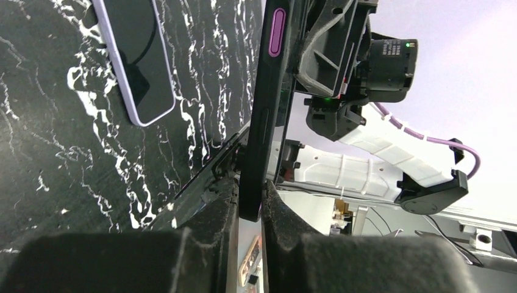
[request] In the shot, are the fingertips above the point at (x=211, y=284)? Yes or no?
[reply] yes
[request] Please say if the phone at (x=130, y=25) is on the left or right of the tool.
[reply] left
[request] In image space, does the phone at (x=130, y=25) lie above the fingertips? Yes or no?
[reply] yes
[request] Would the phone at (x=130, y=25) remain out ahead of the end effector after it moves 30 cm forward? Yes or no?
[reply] no
